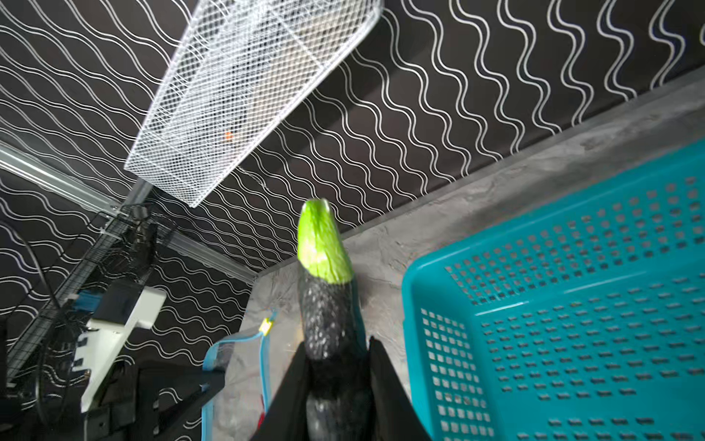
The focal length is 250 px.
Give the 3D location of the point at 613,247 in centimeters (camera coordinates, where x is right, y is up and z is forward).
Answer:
(25.5, -2.9, 22.9)

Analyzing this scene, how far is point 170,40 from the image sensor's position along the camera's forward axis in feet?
1.206

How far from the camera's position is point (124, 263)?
629 mm

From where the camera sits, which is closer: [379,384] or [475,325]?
[379,384]

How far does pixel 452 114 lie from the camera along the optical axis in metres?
0.391

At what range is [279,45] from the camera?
0.713ft

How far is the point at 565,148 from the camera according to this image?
0.346m

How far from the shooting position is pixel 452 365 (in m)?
0.260

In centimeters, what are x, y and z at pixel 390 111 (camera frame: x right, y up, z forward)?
(8.2, 15.7, 40.2)

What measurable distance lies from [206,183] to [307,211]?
0.341m

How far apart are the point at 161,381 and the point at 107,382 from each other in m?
0.040

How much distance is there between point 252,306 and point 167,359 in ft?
0.750

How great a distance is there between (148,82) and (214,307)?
59.1cm

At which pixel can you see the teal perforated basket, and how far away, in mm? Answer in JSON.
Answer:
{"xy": [553, 305], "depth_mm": 269}

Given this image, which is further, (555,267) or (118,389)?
(555,267)

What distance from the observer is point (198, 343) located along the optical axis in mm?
694

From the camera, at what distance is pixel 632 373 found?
21.2cm
